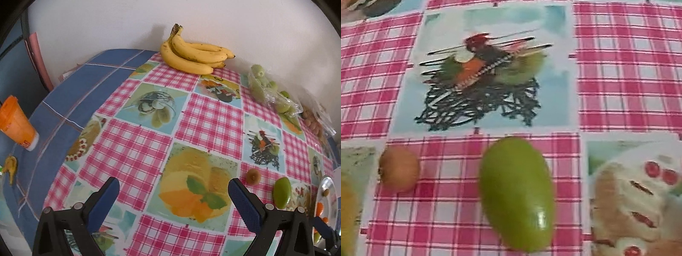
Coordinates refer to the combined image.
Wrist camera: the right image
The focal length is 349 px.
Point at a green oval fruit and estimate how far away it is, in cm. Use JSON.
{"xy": [516, 193], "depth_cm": 15.2}
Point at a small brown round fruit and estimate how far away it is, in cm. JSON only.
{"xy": [399, 168], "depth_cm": 17.0}
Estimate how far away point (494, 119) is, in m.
0.205
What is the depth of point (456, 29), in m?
0.241
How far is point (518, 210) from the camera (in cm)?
15.1
